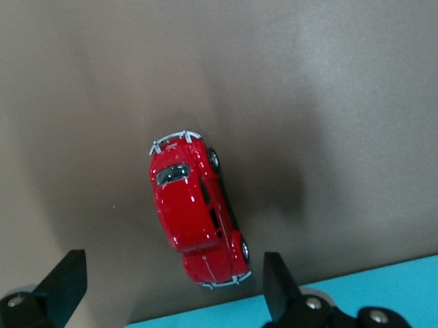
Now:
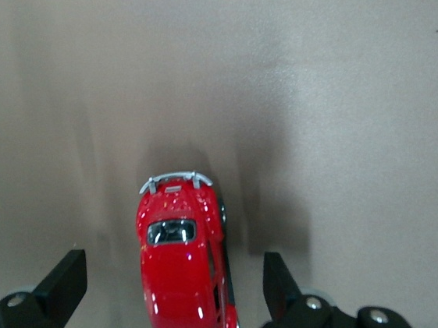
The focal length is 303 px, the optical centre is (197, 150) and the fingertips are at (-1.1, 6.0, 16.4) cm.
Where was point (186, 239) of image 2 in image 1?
[182, 177]
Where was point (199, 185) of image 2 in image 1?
[191, 139]
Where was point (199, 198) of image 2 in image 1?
[191, 148]
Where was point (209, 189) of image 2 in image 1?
[198, 141]
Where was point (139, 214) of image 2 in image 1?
[151, 169]
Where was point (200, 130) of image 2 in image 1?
[186, 99]
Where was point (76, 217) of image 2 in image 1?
[112, 186]
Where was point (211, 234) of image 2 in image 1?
[204, 173]
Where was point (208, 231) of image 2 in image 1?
[200, 171]
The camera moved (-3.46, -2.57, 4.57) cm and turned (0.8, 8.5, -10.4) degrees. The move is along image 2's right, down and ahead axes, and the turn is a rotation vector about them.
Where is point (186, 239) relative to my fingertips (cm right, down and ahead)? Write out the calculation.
Match in image 1: (182, 177)
Lens distortion: small
With the camera's turn undone = (182, 177) rotated by (-0.8, -8.5, 10.4) degrees = (131, 174)
Disparity in y = 174 - 239 = -65 px
Pixels from centre = 174 - 150 = 24 px
Depth = (focal length * move down - pixels from centre * move ahead) / disparity = (303 * (-2.57) - 24 * 4.57) / (-65) = (-778.71 - 109.68) / (-65) = -888.39 / (-65) = 13.7 cm
Right of the camera = (x - centre x) * depth / focal length = (186 - 197) * 13.7 / 303 = -0.5 cm
Down from the camera = (y - centre y) * depth / focal length = (239 - 150) * 13.7 / 303 = 4.0 cm
From the fingertips = (right, down, depth) - fingertips = (-0.5, 4.0, 13.7) - (-1.1, 6.0, 16.4) = (0.6, -2.0, -2.7) cm
Would closing now pinch that exact spot? no
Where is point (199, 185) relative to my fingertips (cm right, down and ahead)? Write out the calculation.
Match in image 1: (191, 139)
Lens distortion: small
With the camera's turn undone = (191, 139) rotated by (-0.8, -8.5, 10.4) degrees = (148, 138)
Disparity in x = 148 - 199 = -51 px
Pixels from centre = 148 - 197 = -49 px
Depth = (focal length * move right - pixels from centre * move ahead) / disparity = (303 * (-3.46) - (-49) * 4.57) / (-51) = (-1048.38 - (-223.93)) / (-51) = -824.45 / (-51) = 16.2 cm
Right of the camera = (x - centre x) * depth / focal length = (199 - 197) * 16.2 / 303 = 0.1 cm
Down from the camera = (y - centre y) * depth / focal length = (185 - 150) * 16.2 / 303 = 1.9 cm
From the fingertips = (right, down, depth) - fingertips = (0.1, 1.9, 16.2) - (-1.1, 6.0, 16.4) = (1.2, -4.1, -0.2) cm
Would closing now pinch that exact spot? no
